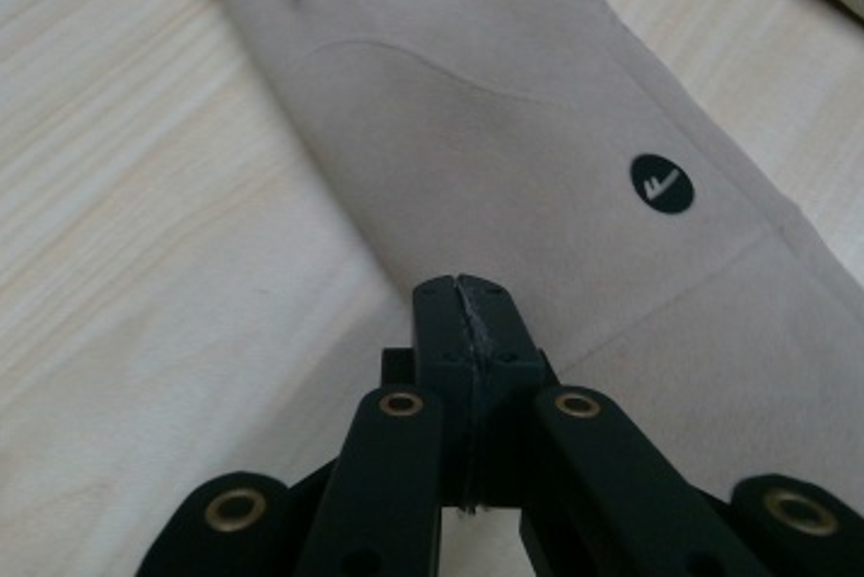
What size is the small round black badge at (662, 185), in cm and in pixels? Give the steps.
Actual size ≈ 1.6 cm
Opposite edges: (635, 158), (687, 209)
Size in pixels = √((687 − 635)² + (209 − 158)²) = 73 px
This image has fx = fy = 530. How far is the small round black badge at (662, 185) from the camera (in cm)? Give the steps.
Depth = focal length × actual size / size in pixels = 530 × 1.6 / 73 = 11.6 cm
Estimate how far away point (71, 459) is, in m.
0.115
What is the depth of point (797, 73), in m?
0.138
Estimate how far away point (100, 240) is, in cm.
12.9
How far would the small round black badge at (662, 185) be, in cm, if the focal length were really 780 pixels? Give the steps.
Depth = focal length × actual size / size in pixels = 780 × 1.6 / 73 = 17.1 cm
